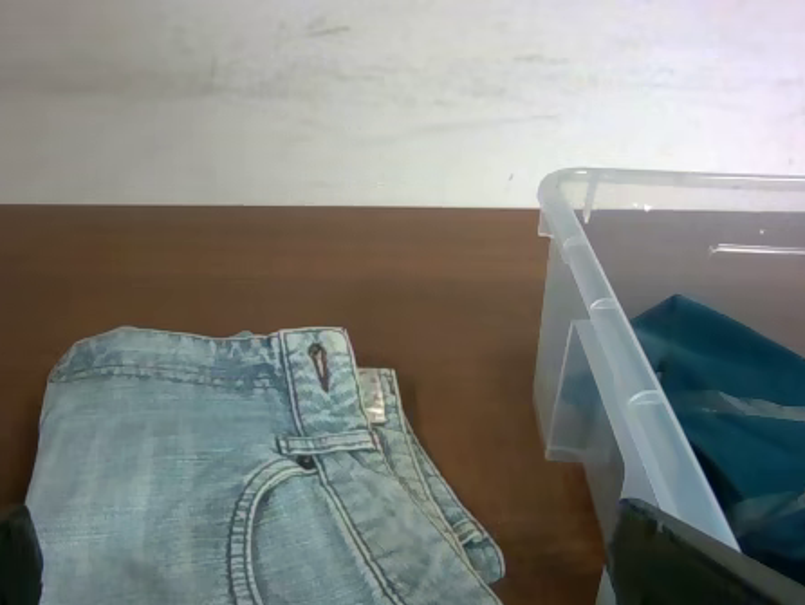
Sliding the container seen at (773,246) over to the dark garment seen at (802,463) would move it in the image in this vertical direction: down.
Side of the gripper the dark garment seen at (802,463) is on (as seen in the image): right
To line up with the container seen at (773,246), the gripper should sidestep right.
